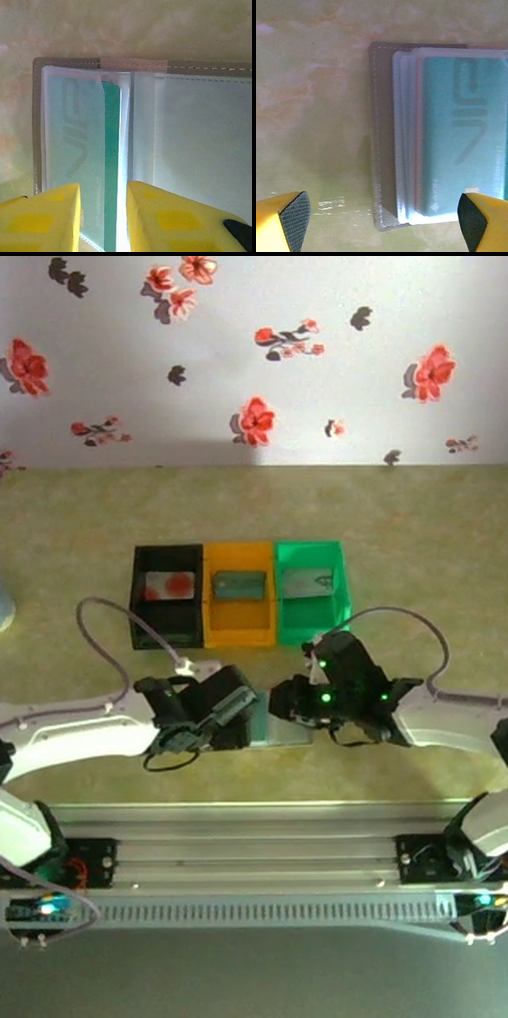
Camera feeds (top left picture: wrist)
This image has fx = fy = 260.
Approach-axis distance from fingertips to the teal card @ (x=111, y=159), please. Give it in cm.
3.2
